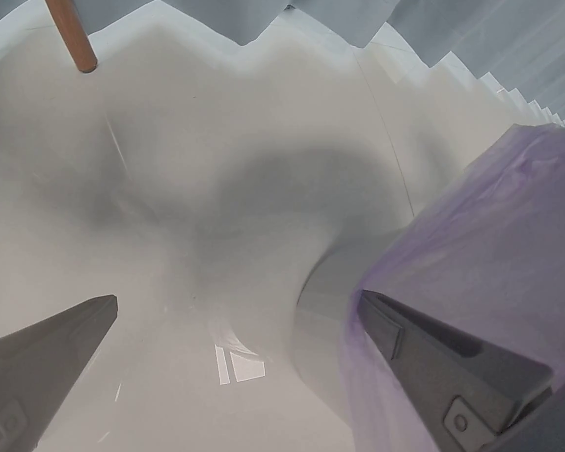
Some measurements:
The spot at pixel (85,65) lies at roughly 196 millimetres from the camera.
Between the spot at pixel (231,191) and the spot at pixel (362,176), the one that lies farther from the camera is the spot at pixel (362,176).
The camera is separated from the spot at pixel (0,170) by 160 millimetres.
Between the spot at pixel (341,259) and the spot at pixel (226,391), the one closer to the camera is the spot at pixel (226,391).
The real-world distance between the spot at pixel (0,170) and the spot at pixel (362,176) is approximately 426 millimetres.
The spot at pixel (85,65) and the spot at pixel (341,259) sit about 367 millimetres from each other.
